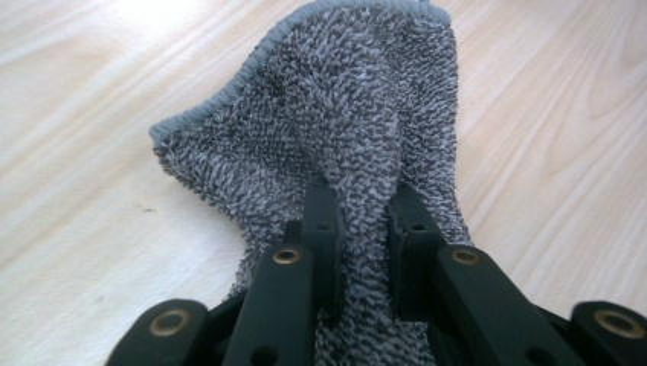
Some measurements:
Q1. The point at (594, 110) vs the grey terry cloth at (344, 144): is the first one nearer the camera? (yes/no)
A1. no

Q2. What's farther from the viewpoint: the point at (118, 330) or the point at (539, 171)?
A2. point at (539, 171)

Q3. The point at (612, 145) — depth, in metres? Number only.
A3. 0.149

Q4. Give the depth of the point at (49, 334) relative to the camera. In metres, please. Number only.
A4. 0.104

Q5. Any idea how far the point at (612, 145) is from the point at (594, 110), in metres? Number only.
A5. 0.019

Q6. What's the distance to the point at (209, 157) from the camera position, in metres? Number only.
A6. 0.097

Q7. What's the range from the camera to the point at (90, 301), in metres? Number only.
A7. 0.109

